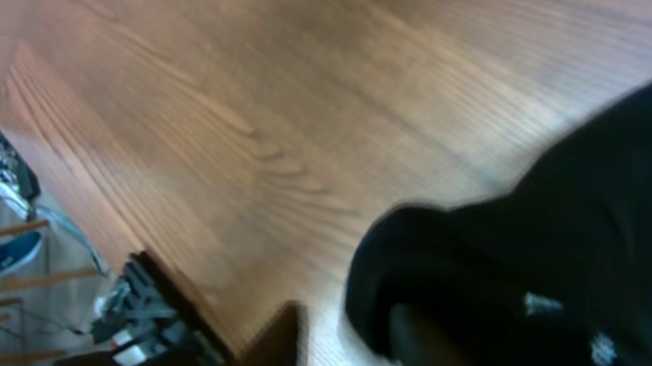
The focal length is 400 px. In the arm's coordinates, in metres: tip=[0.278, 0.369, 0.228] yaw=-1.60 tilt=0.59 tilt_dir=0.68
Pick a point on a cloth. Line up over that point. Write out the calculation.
Cloth: at (611, 237)
Where the gripper would land: (467, 226)
Gap right in the picture ≈ 0.094 m
Gap up in the picture ≈ -0.002 m
Picture right, in the arm's axes = (cos(yaw), sin(yaw)) = (cos(-1.60), sin(-1.60)) = (-0.029, -1.000)
Picture up, in the arm's axes = (-sin(yaw), cos(yaw)) = (1.000, -0.029)
Move = gap right × picture right + gap up × picture up = 0.094 × (-0.029, -1.000) + (-0.002) × (1.000, -0.029) = (-0.005, -0.094) m
New position = tip + move = (0.278, 0.369) + (-0.005, -0.094) = (0.273, 0.275) m
Length of the move = √((-0.005)² + (-0.094)²) = 0.094 m
Lined up to begin with (within 0.02 m)? 0.094 ≥ 0.02, so no
